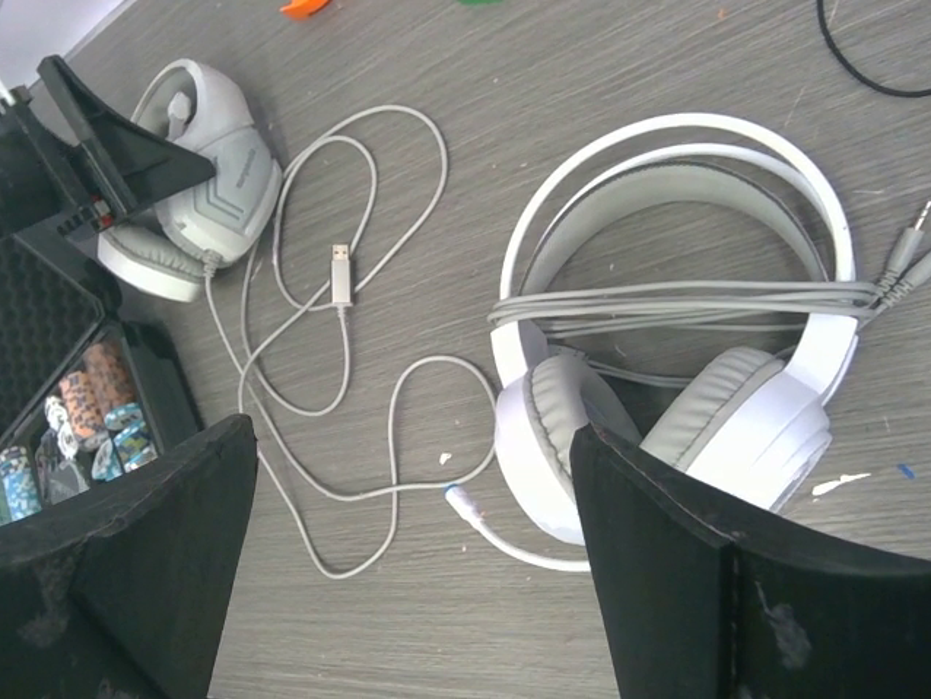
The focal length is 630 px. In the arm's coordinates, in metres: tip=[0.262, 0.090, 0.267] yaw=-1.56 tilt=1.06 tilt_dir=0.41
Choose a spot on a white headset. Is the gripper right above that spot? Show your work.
White headset: pixel (193, 102)
Spot straight below the gripper: (670, 410)
Offset right in the image ≈ -0.331 m
Offset up in the image ≈ 0.237 m
Image right, in the arm's axes = (cos(yaw), sin(yaw)) = (cos(-1.56), sin(-1.56)) = (0.011, -1.000)
Image up, in the arm's axes = (-sin(yaw), cos(yaw)) = (1.000, 0.011)
Move = offset right · image right + offset up · image up = -0.331 · (0.011, -1.000) + 0.237 · (1.000, 0.011) = (0.233, 0.334) m
Target = tip + move = (0.262, 0.090) + (0.233, 0.334) = (0.495, 0.424) m
Length of the move = √(0.233² + 0.334²) = 0.407 m
Lined up (within 0.02 m)? 0.407 ≥ 0.02, so no
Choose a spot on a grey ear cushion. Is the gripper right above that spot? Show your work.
Grey ear cushion: pixel (743, 368)
Spot straight below the gripper: (670, 410)
Offset right in the image ≈ 0.048 m
Offset up in the image ≈ 0.019 m
Image right, in the arm's axes = (cos(yaw), sin(yaw)) = (cos(-1.56), sin(-1.56)) = (0.011, -1.000)
Image up, in the arm's axes = (-sin(yaw), cos(yaw)) = (1.000, 0.011)
Move = offset right · image right + offset up · image up = 0.048 · (0.011, -1.000) + 0.019 · (1.000, 0.011) = (0.020, -0.048) m
Target = tip + move = (0.262, 0.090) + (0.020, -0.048) = (0.282, 0.042) m
Length of the move = √(0.020² + (-0.048)²) = 0.052 m
Lined up (within 0.02 m)? 0.052 ≥ 0.02, so no
